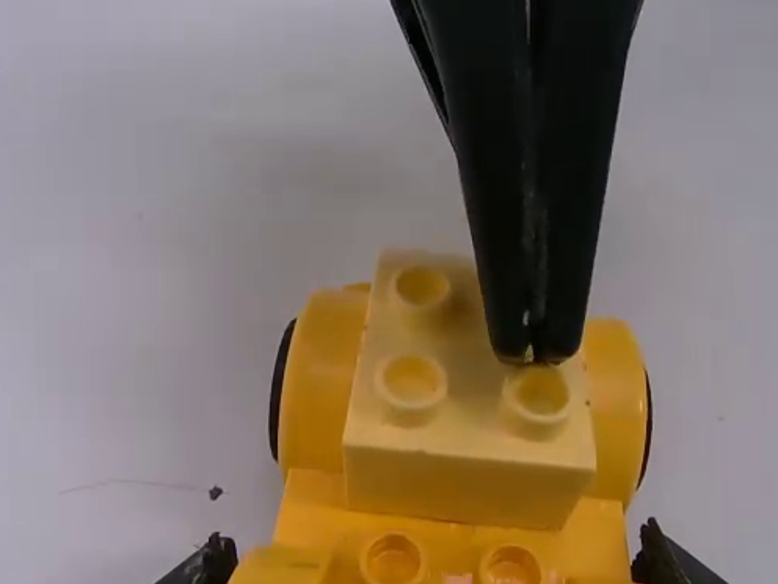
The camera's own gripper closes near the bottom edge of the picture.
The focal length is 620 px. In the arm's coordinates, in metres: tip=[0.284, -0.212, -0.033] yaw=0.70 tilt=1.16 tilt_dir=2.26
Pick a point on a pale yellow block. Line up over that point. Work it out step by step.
Pale yellow block: at (468, 478)
Going straight down, the gripper lands at: (426, 573)
Error right in the picture ≈ 0.005 m
Error up in the picture ≈ 0.005 m
Picture right, in the arm's axes = (cos(yaw), sin(yaw)) = (cos(0.70), sin(0.70)) = (0.765, 0.644)
Picture up, in the arm's axes = (-sin(yaw), cos(yaw)) = (-0.644, 0.765)
Move = error right × picture right + error up × picture up = 0.005 × (0.765, 0.644) + 0.005 × (-0.644, 0.765) = (0.001, 0.007) m
Target = tip + move = (0.284, -0.212) + (0.001, 0.007) = (0.285, -0.205) m
Length of the move = √(0.001² + 0.007²) = 0.007 m
Lined up before the move (within 0.02 m)? 0.007 < 0.02, so yes
